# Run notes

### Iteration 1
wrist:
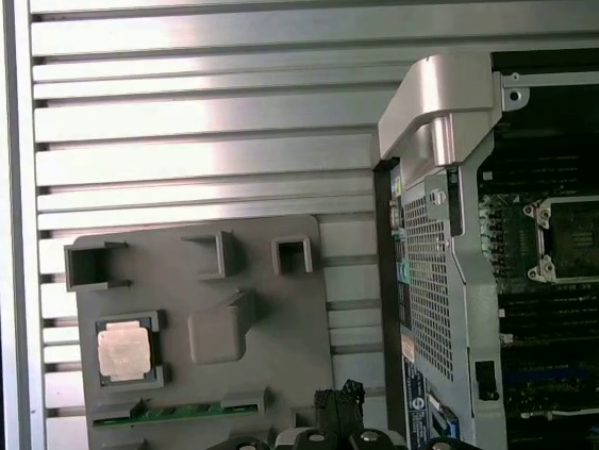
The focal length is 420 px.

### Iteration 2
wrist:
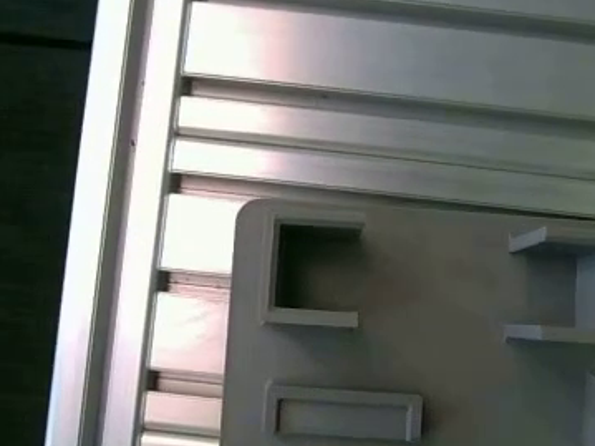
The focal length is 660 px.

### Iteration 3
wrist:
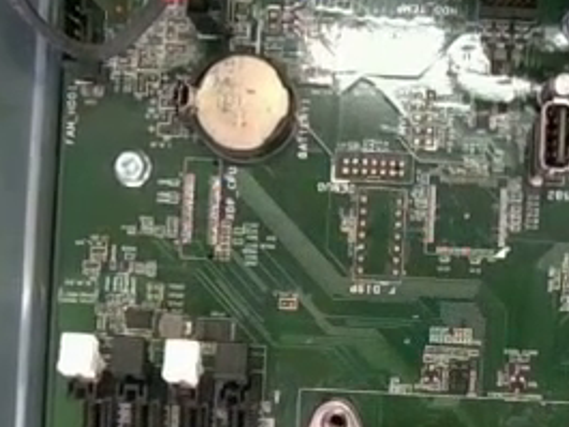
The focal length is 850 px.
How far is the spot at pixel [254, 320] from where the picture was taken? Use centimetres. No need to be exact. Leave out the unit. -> 19
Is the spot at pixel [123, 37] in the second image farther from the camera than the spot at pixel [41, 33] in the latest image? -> yep
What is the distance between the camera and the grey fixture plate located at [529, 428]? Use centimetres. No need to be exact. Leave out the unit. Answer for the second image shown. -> 25
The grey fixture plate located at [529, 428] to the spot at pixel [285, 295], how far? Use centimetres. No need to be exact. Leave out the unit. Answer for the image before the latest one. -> 11
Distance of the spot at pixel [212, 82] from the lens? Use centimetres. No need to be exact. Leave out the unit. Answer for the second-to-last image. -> 28
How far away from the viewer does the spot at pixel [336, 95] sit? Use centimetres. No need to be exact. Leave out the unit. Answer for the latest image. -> 19
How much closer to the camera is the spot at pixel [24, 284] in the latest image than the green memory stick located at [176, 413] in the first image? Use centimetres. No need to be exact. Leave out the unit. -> 17
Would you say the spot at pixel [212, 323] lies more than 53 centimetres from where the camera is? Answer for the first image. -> nope
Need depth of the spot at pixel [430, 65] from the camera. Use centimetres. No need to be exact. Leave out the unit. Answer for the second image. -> 27
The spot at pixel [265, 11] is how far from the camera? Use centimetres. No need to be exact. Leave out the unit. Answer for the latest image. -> 19
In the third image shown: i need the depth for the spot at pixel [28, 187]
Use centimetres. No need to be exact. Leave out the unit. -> 19
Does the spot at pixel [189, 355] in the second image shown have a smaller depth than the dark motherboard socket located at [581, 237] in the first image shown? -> yep
